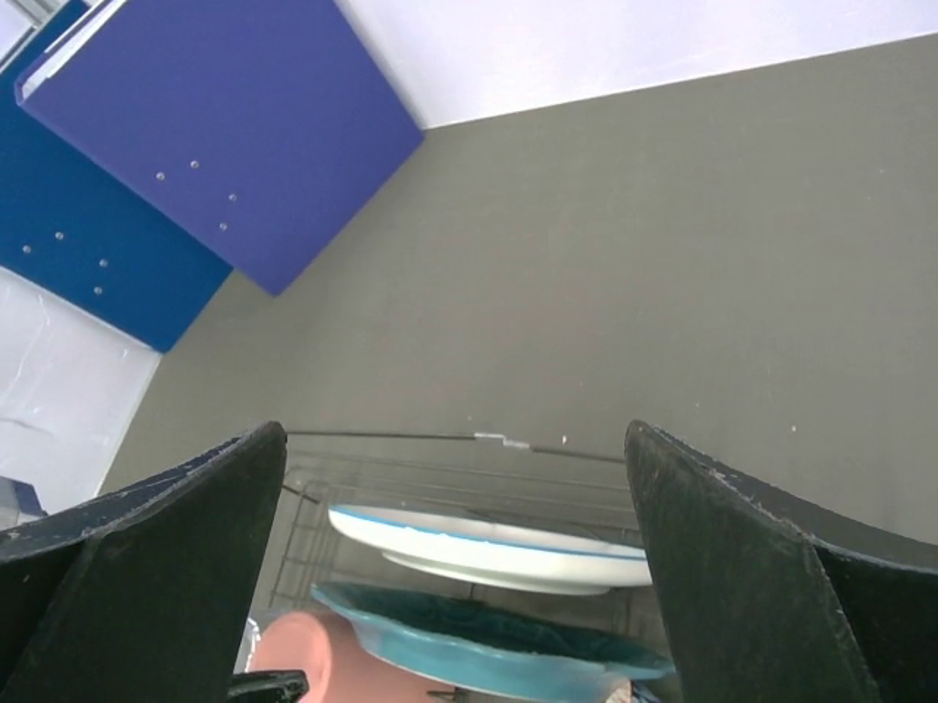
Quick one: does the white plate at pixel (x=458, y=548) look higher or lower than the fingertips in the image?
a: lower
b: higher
a: lower
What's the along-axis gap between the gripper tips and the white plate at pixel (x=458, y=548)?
1.7 cm
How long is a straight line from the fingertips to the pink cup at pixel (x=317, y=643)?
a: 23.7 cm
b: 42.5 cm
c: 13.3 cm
a: 23.7 cm
